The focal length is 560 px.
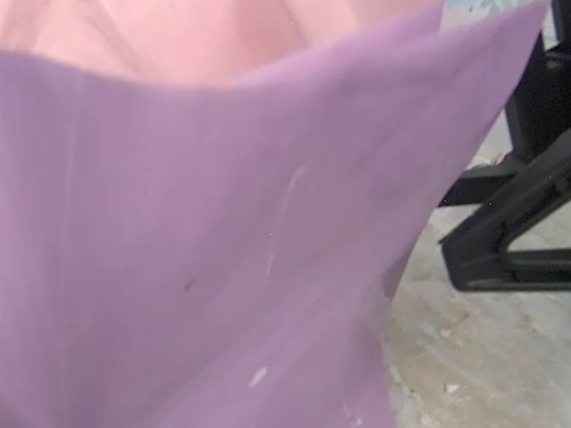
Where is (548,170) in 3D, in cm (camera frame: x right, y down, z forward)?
(6.5, -1.0, 15.7)

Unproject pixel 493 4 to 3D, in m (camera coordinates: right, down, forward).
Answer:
(0.222, -0.216, 0.675)

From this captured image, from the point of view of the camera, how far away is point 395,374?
12.69 inches

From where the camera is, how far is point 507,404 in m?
0.325

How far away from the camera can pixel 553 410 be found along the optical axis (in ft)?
1.083

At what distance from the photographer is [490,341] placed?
0.364 m

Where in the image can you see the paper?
(147, 272)

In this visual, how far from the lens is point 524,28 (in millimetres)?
143

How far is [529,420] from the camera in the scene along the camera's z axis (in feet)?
1.045

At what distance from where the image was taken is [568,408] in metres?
0.333

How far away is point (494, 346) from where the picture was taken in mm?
361
